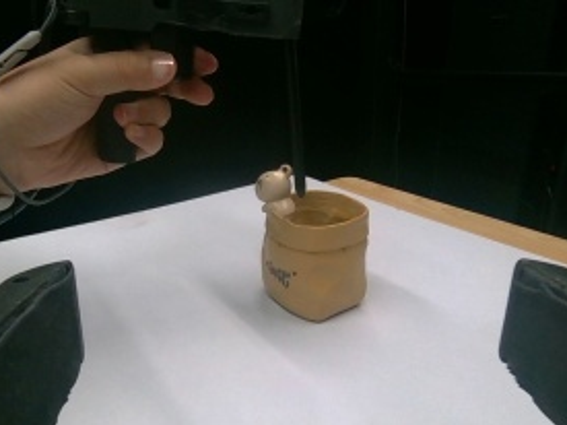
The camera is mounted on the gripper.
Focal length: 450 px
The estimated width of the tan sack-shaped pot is 0.07 m.
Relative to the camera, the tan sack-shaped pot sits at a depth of 0.31 m.
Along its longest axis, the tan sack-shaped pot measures 0.11 m.
